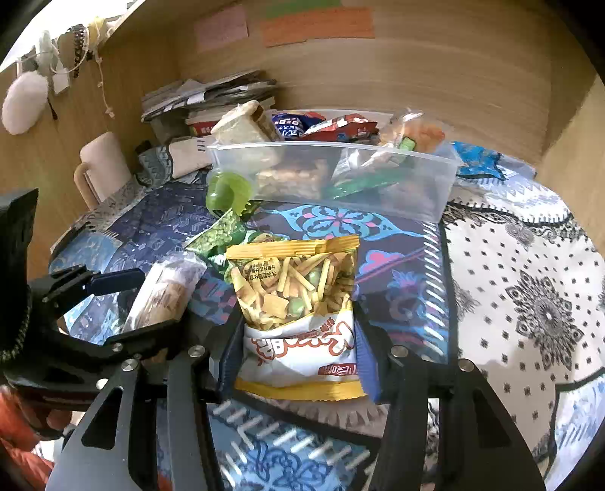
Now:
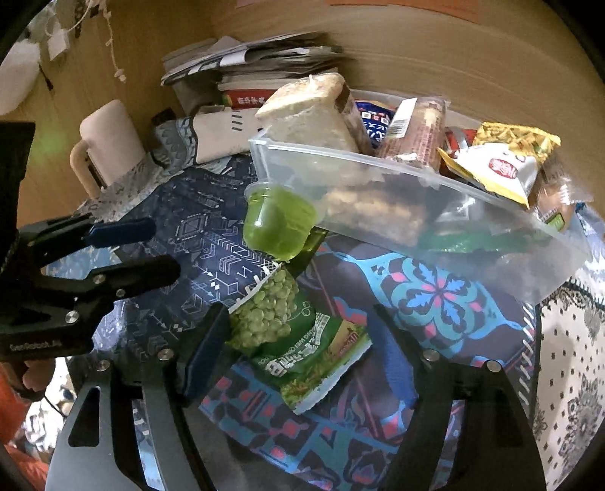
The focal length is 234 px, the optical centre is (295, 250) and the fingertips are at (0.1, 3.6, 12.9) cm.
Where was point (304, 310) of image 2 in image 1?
[241, 228]
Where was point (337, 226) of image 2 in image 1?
[268, 195]
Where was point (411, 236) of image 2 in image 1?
[314, 190]
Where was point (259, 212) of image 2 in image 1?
[215, 187]
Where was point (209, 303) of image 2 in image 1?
[185, 245]
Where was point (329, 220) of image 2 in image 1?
[262, 193]
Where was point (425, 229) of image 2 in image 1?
[326, 185]
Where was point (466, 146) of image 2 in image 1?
[343, 122]
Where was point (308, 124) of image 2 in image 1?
[240, 131]
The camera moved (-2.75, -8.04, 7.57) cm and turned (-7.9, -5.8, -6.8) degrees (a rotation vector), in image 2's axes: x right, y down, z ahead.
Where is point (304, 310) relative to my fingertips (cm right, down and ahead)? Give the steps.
Match in image 1: (241, 228)
Lens distortion: small
Without the rotation = (241, 228) rotated by (7.9, 5.8, 6.8) degrees = (269, 191)
Parallax in y = 191 - 310 = -119 px
Pixels from centre = 191 - 250 = -59 px
Depth = (focal length * move down - pixels from centre * move ahead) / parallax = (234 * (-8.04) - (-59) * 7.57) / (-119) = (-1881.36 - (-446.63)) / (-119) = -1434.73 / (-119) = 12.1 cm
Right of the camera = (x - centre x) * depth / focal length = (304 - 295) * 12.1 / 234 = 0.5 cm
Down from the camera = (y - centre y) * depth / focal length = (310 - 250) * 12.1 / 234 = 3.1 cm
Offset = (right, down, depth) - fingertips = (0.5, 3.1, 12.1) - (0.1, 3.6, 12.9) = (0.4, -0.5, -0.8) cm
Between the fingers? yes
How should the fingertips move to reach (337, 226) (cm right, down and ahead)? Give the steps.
Match in image 1: (268, 195)
Lens distortion: small
Without the rotation = (268, 195) rotated by (7.9, 5.8, 6.8) degrees = (300, 158)
Parallax in y = 158 - 226 = -68 px
Pixels from centre = 158 - 250 = -92 px
Depth = (focal length * move down - pixels from centre * move ahead) / parallax = (234 * (-8.04) - (-92) * 7.57) / (-68) = (-1881.36 - (-696.44)) / (-68) = -1184.92 / (-68) = 17.4 cm
Right of the camera = (x - centre x) * depth / focal length = (337 - 295) * 17.4 / 234 = 3.1 cm
Down from the camera = (y - centre y) * depth / focal length = (226 - 250) * 17.4 / 234 = -1.8 cm
Offset = (right, down, depth) - fingertips = (3.1, -1.8, 17.4) - (0.1, 3.6, 12.9) = (3.0, -5.4, 4.5) cm
Between the fingers? no
